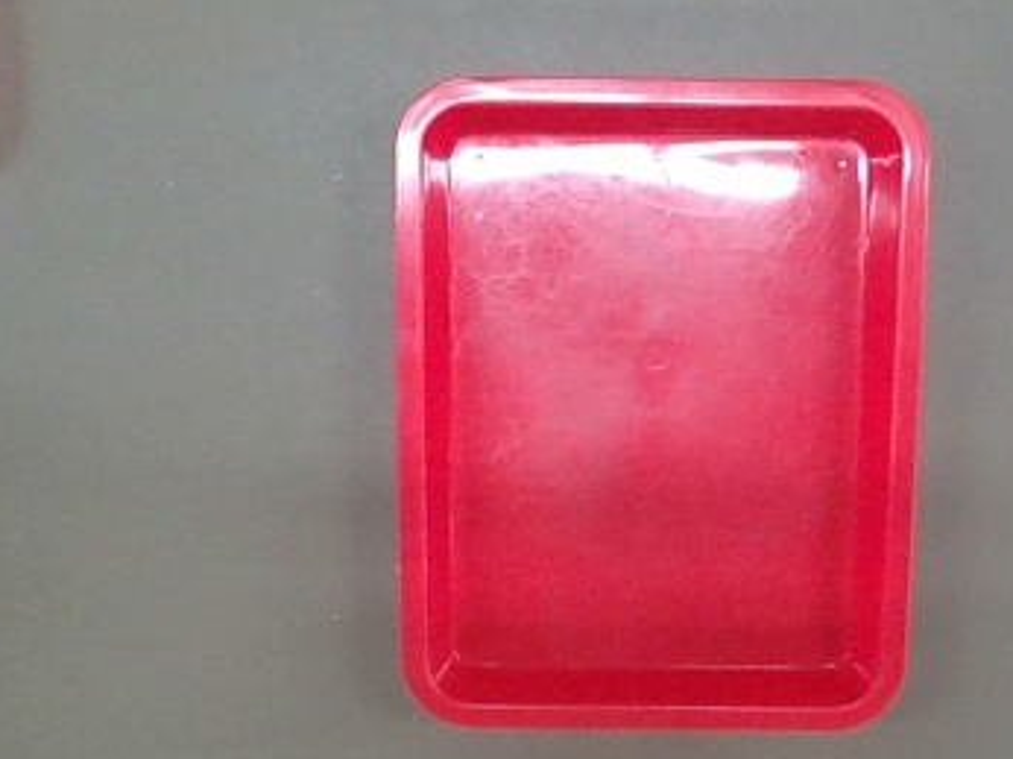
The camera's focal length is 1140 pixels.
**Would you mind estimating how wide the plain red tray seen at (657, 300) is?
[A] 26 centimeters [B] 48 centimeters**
[A]

